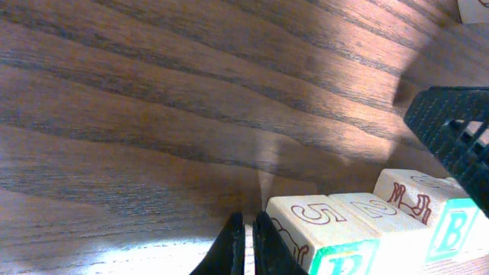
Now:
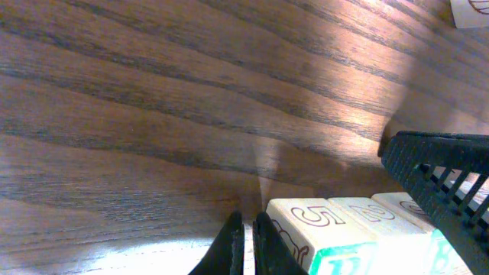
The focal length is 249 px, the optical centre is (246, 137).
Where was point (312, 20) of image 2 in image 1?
[317, 13]
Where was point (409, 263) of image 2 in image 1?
[412, 259]
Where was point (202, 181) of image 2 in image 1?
[204, 175]
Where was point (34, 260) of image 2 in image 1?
[37, 252]
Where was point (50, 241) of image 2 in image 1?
[52, 234]
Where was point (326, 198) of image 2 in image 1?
[327, 195]
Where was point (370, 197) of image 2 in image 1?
[372, 192]
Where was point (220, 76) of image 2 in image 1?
[224, 69]
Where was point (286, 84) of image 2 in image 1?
[290, 78]
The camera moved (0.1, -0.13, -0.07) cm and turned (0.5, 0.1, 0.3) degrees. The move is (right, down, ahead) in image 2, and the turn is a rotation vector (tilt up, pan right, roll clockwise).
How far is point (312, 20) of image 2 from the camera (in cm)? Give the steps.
In image 1: (317, 13)
Lens distortion: small
Corrected for the turn = (317, 13) rotated by (-0.5, -0.1, -0.3) degrees = (316, 15)
Parallax in y = 15 - 20 = -5 px, too small to triangulate
Depth by eye ≈ 8.4 cm
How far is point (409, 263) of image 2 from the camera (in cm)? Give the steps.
In image 1: (412, 259)
Lens distortion: small
Corrected for the turn = (412, 259) rotated by (-0.5, -0.1, -0.3) degrees = (413, 261)
Parallax in x = 413 - 409 = 4 px, too small to triangulate
Depth by eye ≈ 9.5 cm
